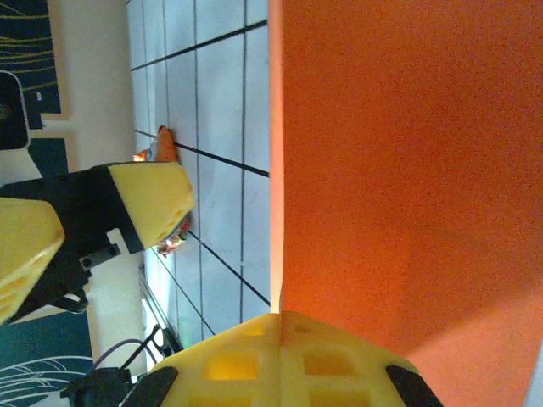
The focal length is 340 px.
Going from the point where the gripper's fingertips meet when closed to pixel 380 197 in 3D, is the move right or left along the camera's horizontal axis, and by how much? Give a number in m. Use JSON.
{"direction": "right", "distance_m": 0.045}

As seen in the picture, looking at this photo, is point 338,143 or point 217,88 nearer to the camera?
point 338,143

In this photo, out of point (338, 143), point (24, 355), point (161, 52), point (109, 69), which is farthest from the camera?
point (24, 355)

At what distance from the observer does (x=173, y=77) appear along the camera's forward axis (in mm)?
387

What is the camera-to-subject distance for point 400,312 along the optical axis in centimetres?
15.0

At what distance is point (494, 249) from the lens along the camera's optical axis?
11.8 centimetres

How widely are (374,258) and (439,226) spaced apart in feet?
0.102

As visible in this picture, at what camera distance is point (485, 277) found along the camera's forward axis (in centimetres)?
12.2

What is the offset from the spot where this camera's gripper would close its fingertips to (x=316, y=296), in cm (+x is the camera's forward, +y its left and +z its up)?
(5.8, -1.9, -0.6)

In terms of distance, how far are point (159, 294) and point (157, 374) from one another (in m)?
0.570

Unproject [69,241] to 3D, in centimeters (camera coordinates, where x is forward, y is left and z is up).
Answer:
(19.7, 12.0, -2.0)

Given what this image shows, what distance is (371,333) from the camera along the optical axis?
0.512ft

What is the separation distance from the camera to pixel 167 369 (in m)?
0.063

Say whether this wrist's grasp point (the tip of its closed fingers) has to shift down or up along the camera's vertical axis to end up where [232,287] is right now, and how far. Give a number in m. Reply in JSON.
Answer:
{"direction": "down", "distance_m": 0.042}

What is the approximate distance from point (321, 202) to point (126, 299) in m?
0.718

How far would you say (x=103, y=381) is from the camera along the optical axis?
42.8 centimetres

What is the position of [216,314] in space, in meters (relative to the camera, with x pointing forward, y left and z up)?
(0.361, 0.059, -0.116)

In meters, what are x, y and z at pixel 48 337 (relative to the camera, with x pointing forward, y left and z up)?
(0.673, 0.452, -0.264)

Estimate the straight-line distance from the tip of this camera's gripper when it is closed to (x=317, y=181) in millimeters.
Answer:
72

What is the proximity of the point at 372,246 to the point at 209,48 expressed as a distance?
238mm

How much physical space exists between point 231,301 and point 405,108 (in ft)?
0.813

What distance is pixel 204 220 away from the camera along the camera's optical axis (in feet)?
1.169

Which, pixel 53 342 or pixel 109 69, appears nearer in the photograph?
pixel 109 69

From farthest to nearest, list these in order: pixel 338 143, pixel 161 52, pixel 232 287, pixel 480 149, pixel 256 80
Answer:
pixel 161 52
pixel 232 287
pixel 256 80
pixel 338 143
pixel 480 149

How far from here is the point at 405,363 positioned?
6.3 centimetres
